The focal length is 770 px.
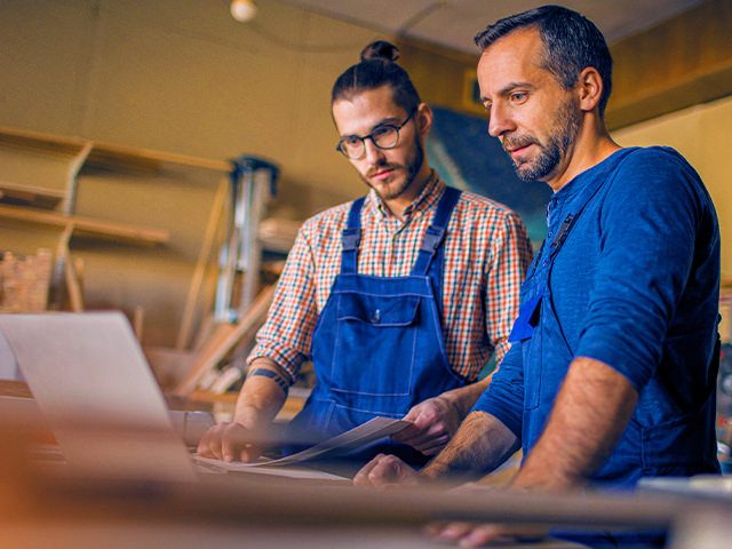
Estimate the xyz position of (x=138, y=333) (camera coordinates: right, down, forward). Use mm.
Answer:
(-1276, 331, 4324)

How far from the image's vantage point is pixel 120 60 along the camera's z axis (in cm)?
448

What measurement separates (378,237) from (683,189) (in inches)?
42.3

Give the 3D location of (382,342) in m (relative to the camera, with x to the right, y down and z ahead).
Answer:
(0.04, 0.16, 1.82)

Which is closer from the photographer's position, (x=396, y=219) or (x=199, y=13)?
(x=396, y=219)

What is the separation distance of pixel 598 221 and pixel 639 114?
437 centimetres

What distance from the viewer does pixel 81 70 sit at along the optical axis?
172 inches

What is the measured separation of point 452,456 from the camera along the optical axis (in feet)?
4.02

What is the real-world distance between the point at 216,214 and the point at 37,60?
1.30 metres

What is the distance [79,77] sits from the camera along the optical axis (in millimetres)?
4367

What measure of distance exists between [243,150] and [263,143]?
143 mm

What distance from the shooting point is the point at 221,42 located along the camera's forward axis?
15.6 feet

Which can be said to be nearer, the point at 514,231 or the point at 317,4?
the point at 514,231

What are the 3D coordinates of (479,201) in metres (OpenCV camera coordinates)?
(0.29, -0.18, 1.94)

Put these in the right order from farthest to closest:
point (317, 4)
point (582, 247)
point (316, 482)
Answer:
point (317, 4), point (582, 247), point (316, 482)

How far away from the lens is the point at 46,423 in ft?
2.72

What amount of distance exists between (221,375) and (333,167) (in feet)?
5.89

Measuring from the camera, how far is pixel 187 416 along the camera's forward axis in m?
1.50

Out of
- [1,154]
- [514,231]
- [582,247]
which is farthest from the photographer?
[1,154]

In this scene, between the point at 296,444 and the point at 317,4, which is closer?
the point at 296,444

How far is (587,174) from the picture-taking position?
1.21 meters

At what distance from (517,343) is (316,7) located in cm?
416

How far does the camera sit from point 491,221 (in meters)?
1.88
